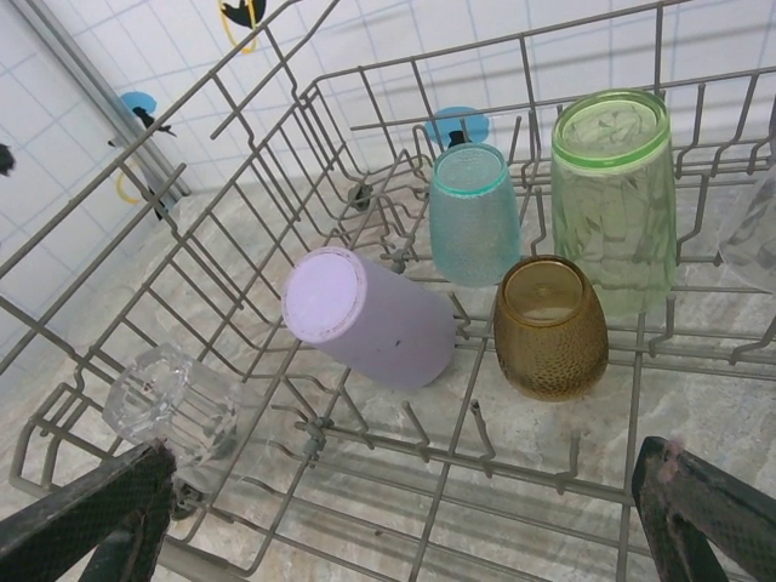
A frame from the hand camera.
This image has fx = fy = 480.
**Question:** how long is the teal cup at pixel column 473, row 212 actually, not in the image
Answer in millimetres. Leave out the unit.
**Answer:** 114

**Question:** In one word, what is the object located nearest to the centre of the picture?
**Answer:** Cup

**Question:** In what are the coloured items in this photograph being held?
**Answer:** A grey wire dish rack

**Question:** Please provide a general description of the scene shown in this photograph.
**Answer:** Several upturned cups and glasses in lavender, teal, green, amber and clear finishes are arranged in a grey wire dish rack. The rack stands on a pale, marbled surface in front of a white wall patterned with a grid. Two dark gripper fingers are visible at the lower corners.

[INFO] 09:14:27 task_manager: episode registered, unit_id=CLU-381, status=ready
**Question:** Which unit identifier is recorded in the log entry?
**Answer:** The recorded unit identifier is CLU-381.

